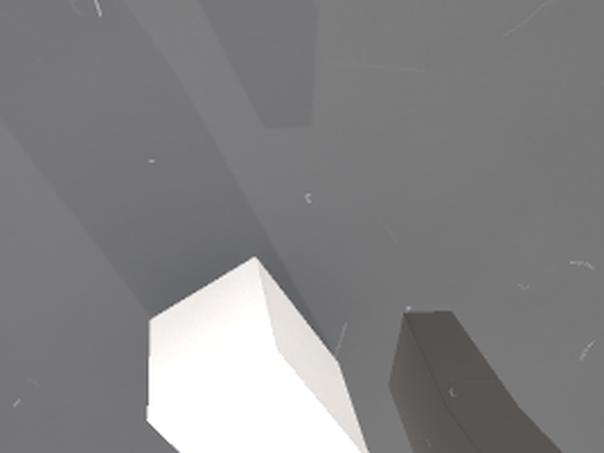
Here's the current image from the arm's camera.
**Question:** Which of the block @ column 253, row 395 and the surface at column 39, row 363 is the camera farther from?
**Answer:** the surface at column 39, row 363

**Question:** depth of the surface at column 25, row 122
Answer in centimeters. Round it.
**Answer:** 11 centimeters

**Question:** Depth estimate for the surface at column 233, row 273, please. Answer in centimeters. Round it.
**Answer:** 13 centimeters

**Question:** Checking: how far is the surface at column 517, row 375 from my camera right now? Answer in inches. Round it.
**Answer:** 6 inches

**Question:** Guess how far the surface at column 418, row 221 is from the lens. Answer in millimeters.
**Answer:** 131 millimeters

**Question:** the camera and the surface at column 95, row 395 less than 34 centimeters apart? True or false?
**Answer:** true

